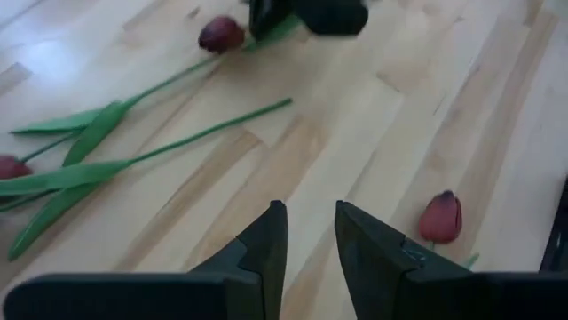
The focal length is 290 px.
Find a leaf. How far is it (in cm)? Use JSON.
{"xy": [66, 199], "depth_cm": 24.2}
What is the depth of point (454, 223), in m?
0.24
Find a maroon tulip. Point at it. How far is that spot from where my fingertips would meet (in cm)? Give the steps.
Where the fingertips would meet: pixel (313, 213), depth ~ 11.0 cm
Maroon tulip: pixel (440, 219), depth ~ 24.4 cm
Forward = object depth - fingertip depth = 24.4 - 11.0 = 13.4 cm
Right of the fingertips ~ 12.2 cm
Down from the fingertips ~ 2.9 cm
Total distance = sqrt(forward**2 + right**2 + down**2) = sqrt(13.4**2 + 12.2**2 + 2.9**2) = 18.4 cm
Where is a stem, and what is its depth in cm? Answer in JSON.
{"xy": [287, 101], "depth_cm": 30.5}
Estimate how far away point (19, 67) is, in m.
0.29
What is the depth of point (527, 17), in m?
0.39
